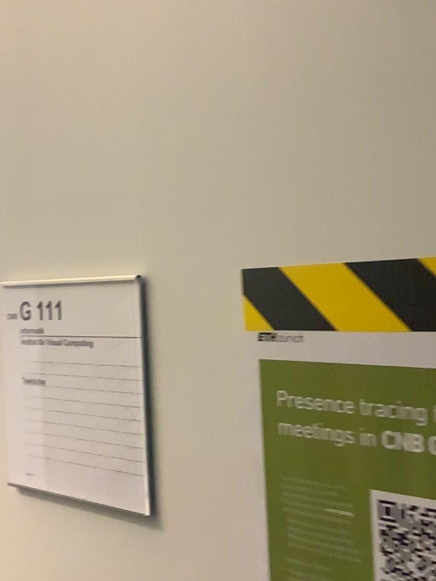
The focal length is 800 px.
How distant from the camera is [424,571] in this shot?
546 millimetres

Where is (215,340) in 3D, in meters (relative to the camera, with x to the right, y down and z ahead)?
(0.00, 0.04, 0.66)

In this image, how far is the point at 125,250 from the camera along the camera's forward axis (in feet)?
2.36

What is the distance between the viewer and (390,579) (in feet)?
1.83

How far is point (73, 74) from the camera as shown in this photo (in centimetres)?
76

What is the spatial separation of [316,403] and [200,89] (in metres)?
0.27

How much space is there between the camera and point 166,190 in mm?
686

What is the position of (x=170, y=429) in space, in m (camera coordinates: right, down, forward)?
(-0.04, 0.12, 0.70)

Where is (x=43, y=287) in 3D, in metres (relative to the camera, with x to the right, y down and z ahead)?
(-0.18, 0.00, 0.80)

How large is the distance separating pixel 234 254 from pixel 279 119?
11 centimetres

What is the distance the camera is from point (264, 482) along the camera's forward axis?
631mm

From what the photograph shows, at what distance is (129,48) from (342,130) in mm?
238

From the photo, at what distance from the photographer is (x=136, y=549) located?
0.73m

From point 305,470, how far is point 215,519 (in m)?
0.11

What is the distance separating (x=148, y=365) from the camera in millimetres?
710

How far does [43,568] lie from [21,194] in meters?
0.38

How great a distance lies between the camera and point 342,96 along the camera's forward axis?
57cm
